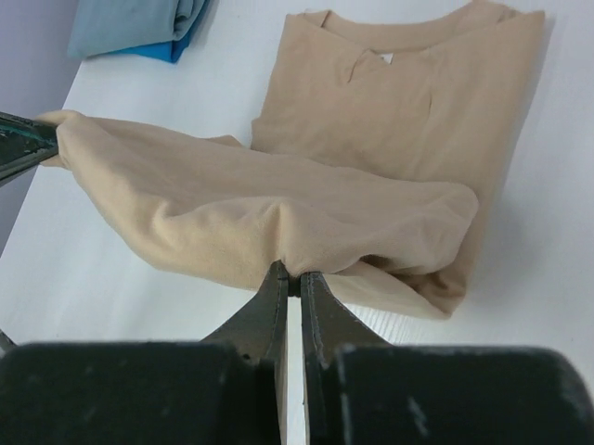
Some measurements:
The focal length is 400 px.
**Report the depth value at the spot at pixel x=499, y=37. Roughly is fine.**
About 33 centimeters

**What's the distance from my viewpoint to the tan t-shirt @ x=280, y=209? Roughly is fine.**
About 15 centimeters

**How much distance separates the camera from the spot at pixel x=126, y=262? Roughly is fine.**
About 50 centimeters

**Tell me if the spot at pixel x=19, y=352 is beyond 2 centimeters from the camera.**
Yes

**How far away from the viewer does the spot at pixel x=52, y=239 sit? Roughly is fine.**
About 60 centimeters

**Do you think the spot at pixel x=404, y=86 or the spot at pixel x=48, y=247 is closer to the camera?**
The spot at pixel x=404, y=86

